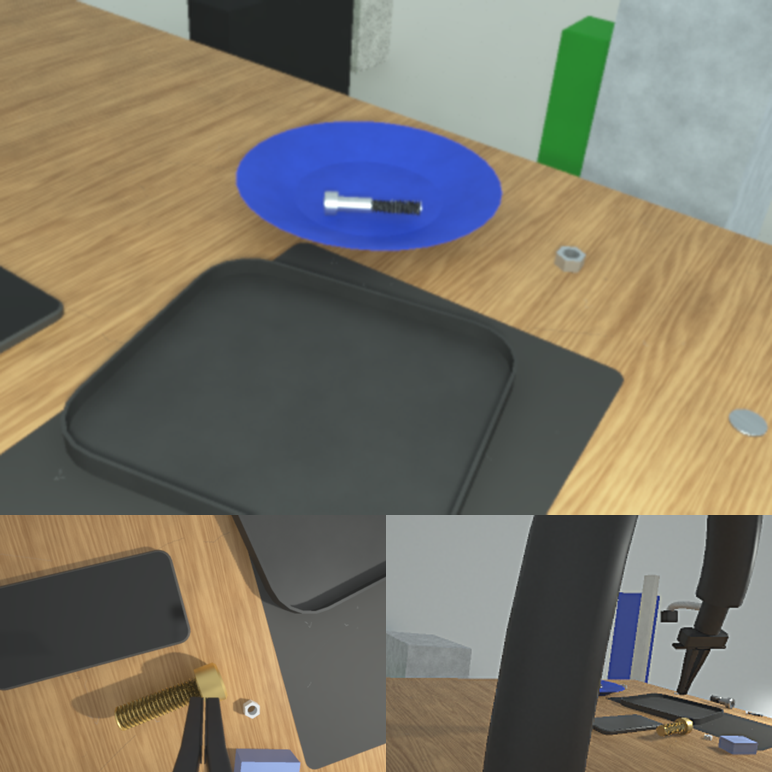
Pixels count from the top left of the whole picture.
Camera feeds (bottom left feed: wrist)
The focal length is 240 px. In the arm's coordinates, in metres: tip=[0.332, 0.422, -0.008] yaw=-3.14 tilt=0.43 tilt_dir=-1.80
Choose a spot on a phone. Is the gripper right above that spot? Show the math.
Phone: at (89, 617)
Spot straight below the gripper: (198, 680)
Error right in the picture: about -0.083 m
Error up in the picture: about 0.044 m
Picture right, in the arm's axes = (cos(yaw), sin(yaw)) = (cos(-3.14), sin(-3.14)) = (-1.000, -0.002)
Picture up, in the arm's axes = (-sin(yaw), cos(yaw)) = (0.002, -1.000)
Move = error right * picture right + error up * picture up = -0.083 * (-1.000, -0.002) + 0.044 * (0.002, -1.000) = (0.083, -0.044) m
Target = tip + move = (0.332, 0.422) + (0.083, -0.044) = (0.415, 0.378) m
Length of the move = sqrt(0.083^2 + (-0.044)^2) = 0.094 m
Lined up (within 0.02 m)? 0.094 >= 0.02, so no
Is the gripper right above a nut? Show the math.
Nut: at (252, 713)
Spot straight below the gripper: (198, 680)
Error right in the picture: about 0.052 m
Error up in the picture: about -0.037 m
Picture right, in the arm's axes = (cos(yaw), sin(yaw)) = (cos(-3.14), sin(-3.14)) = (-1.000, -0.002)
Picture up, in the arm's axes = (-sin(yaw), cos(yaw)) = (0.002, -1.000)
Move = error right * picture right + error up * picture up = 0.052 * (-1.000, -0.002) + (-0.037) * (0.002, -1.000) = (-0.052, 0.037) m
Target = tip + move = (0.332, 0.422) + (-0.052, 0.037) = (0.280, 0.459) m
Length of the move = sqrt((-0.052)^2 + 0.037^2) = 0.064 m
Lined up (within 0.02 m)? 0.064 >= 0.02, so no
